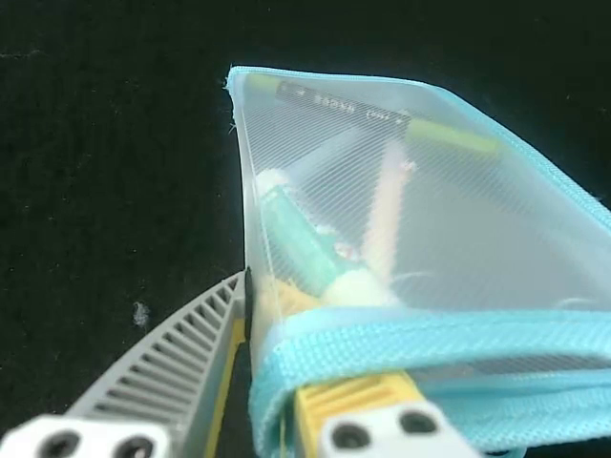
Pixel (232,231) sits 9.9 inches from the camera.
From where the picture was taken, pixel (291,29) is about 11.6 inches away.
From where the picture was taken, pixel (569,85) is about 11.7 inches away.
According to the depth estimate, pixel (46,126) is 10.3 inches from the camera.
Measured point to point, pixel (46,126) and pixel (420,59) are 9.6 inches apart.
